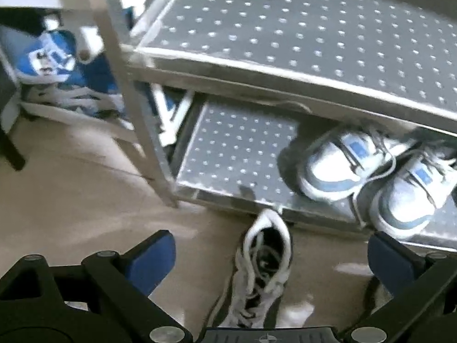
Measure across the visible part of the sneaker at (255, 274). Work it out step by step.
True size ≈ 7.1 cm
Opposite edges: (233, 265), (284, 286)
Size in pixels = √((284 - 233)² + (286 - 265)²) = 55 px
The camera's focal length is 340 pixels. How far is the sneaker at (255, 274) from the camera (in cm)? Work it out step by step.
Distance = focal length · true size / size in pixels = 340 · 7.1 / 55 = 43.9 cm
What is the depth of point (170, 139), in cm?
54.2
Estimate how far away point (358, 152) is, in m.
0.475
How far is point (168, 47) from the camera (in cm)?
29.0
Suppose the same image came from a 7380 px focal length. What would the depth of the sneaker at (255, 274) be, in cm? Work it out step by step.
Distance = focal length · true size / size in pixels = 7380 · 7.1 / 55 = 952.7 cm
